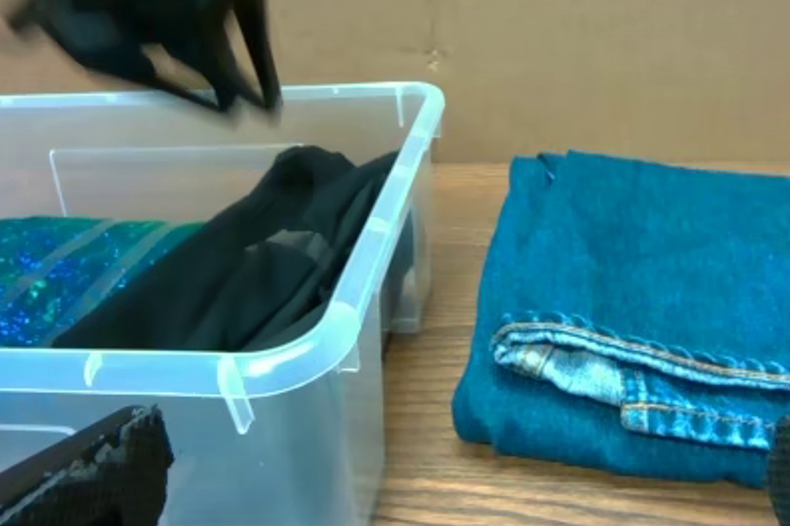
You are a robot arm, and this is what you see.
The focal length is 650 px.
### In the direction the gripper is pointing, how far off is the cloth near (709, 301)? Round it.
It's 22cm.

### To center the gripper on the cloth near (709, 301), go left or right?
Right for the cloth near (709, 301).

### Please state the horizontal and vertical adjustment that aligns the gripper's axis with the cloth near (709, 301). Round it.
Move 13cm right and 12cm down.

